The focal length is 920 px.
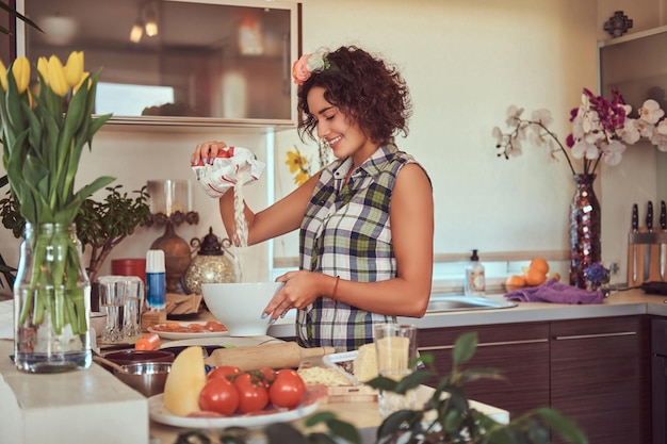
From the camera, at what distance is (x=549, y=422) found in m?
0.97

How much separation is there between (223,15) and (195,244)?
90 centimetres

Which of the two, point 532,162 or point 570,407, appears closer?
point 570,407

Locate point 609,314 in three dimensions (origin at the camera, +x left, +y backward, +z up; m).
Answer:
(-1.06, -3.55, -0.36)

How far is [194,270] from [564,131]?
76.0 inches

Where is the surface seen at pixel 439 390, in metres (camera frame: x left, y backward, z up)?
(-0.12, -1.04, -0.19)

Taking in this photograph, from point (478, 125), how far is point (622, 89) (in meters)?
0.68

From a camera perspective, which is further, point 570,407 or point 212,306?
point 570,407

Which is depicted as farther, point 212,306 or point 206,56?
point 206,56

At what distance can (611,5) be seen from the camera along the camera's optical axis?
14.4 ft

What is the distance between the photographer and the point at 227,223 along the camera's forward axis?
256 centimetres

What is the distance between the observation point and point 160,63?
3234mm

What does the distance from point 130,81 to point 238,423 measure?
2150 millimetres

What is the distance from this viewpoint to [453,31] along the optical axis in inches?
161

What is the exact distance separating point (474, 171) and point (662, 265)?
950 mm

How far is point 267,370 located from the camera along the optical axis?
1443 millimetres

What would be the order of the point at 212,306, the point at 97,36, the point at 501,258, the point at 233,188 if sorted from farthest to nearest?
the point at 501,258
the point at 97,36
the point at 233,188
the point at 212,306

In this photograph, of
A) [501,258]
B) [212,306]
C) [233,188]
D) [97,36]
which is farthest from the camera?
[501,258]

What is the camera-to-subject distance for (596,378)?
11.6ft

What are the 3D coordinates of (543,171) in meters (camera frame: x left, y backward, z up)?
(-0.97, -4.26, 0.23)

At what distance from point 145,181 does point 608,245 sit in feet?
7.24

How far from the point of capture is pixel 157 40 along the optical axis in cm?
322

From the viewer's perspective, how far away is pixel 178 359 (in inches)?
54.9
